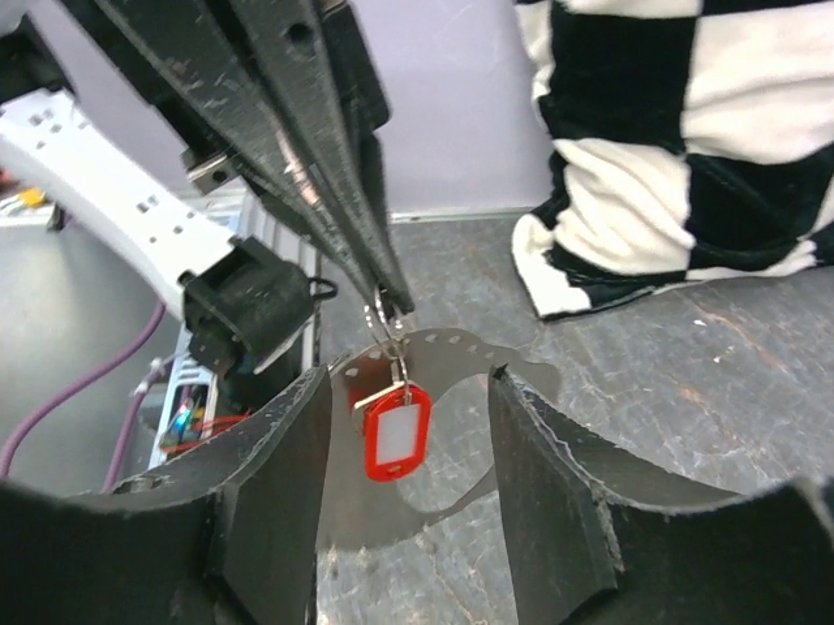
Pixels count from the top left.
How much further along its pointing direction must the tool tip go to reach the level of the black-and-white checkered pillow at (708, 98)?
Around 336 mm forward.
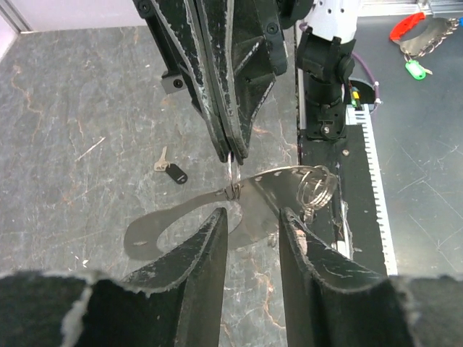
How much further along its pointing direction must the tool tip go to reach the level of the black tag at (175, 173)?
Around 267 mm forward.
